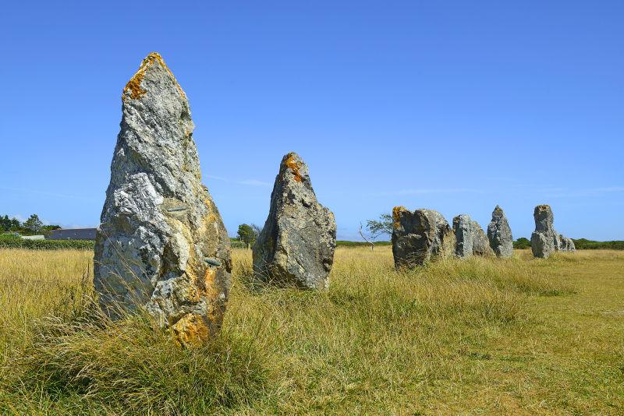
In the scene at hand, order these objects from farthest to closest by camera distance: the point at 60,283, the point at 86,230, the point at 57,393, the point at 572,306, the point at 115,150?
the point at 86,230
the point at 572,306
the point at 60,283
the point at 115,150
the point at 57,393

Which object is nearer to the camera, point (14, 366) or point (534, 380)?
point (14, 366)

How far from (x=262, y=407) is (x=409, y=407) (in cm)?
139

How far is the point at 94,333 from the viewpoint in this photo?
4.56m

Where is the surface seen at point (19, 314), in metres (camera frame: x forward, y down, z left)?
(5.50, 1.10, 3.02)

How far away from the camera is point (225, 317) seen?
19.8 feet

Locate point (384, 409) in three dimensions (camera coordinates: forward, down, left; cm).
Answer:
(490, 185, -67)

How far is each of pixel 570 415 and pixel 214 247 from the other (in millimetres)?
3665

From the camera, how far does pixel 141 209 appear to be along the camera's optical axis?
5.04m

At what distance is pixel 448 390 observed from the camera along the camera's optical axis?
213 inches

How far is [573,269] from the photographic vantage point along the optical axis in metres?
19.2

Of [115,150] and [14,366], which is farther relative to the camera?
[115,150]

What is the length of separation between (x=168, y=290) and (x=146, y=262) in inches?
14.1

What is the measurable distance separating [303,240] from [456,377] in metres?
4.68

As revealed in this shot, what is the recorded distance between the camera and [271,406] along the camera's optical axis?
15.4 ft

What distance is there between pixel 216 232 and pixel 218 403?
161cm

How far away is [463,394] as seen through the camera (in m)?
5.35

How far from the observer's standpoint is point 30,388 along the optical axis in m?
4.50

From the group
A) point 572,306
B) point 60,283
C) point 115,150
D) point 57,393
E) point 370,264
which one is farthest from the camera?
point 370,264

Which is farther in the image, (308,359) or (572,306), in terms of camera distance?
(572,306)

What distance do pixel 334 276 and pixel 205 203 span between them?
20.5 feet

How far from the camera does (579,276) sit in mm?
16922

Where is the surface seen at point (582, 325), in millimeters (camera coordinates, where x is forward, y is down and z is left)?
(8789, 1935, -4455)
